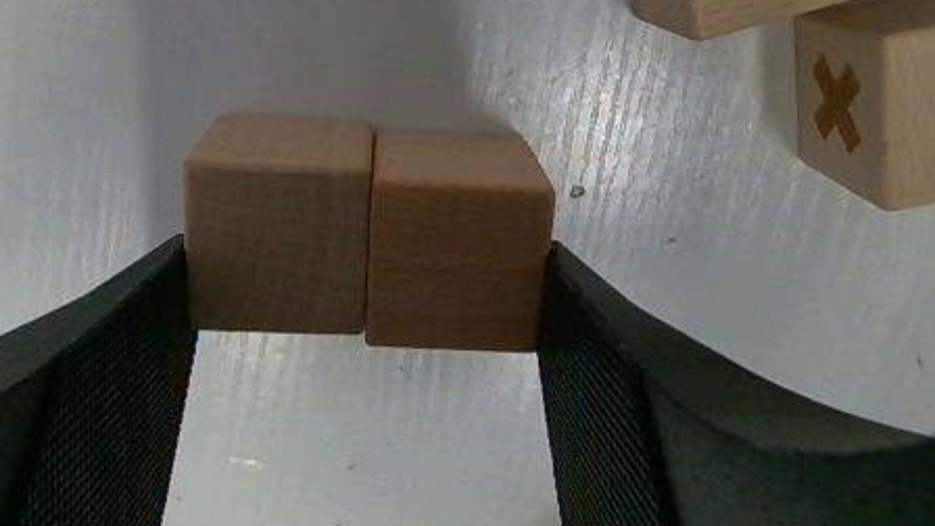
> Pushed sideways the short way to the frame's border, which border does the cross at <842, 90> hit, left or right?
right
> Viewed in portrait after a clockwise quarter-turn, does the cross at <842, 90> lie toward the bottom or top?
bottom
